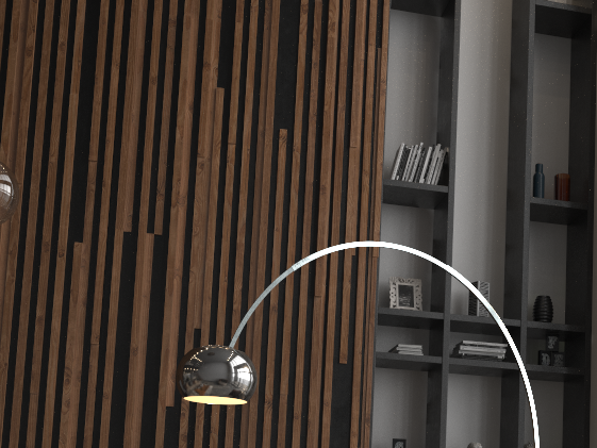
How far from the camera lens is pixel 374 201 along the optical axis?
5.76 metres

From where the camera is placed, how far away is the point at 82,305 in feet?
17.5

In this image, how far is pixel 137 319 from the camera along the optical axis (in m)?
5.33

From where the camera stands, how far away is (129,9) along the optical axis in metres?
5.91

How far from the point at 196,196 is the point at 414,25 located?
2115mm

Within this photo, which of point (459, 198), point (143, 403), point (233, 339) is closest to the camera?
point (233, 339)

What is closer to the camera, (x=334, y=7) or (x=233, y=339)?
(x=233, y=339)

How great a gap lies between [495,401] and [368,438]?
1.13 meters

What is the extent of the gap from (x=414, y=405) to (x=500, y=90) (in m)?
2.28

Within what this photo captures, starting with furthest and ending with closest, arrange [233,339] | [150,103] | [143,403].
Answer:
[150,103] → [143,403] → [233,339]

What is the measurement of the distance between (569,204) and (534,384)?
120 cm

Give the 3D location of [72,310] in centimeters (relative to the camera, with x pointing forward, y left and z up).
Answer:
(531, 124, -48)

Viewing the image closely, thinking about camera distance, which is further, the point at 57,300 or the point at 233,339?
the point at 57,300

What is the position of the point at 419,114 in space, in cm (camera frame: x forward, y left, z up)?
(651, -82, 72)

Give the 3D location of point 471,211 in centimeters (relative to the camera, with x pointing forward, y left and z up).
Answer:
(636, -117, 9)

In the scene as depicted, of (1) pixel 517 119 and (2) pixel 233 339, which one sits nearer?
(2) pixel 233 339

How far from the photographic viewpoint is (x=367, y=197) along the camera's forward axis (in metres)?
5.75

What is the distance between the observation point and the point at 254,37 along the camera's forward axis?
594 cm

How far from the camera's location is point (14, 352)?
17.1ft

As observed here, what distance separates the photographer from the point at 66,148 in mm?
5578

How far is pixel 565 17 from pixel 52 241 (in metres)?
3.69

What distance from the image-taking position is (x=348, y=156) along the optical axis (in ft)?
19.1

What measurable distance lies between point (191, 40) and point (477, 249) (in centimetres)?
220
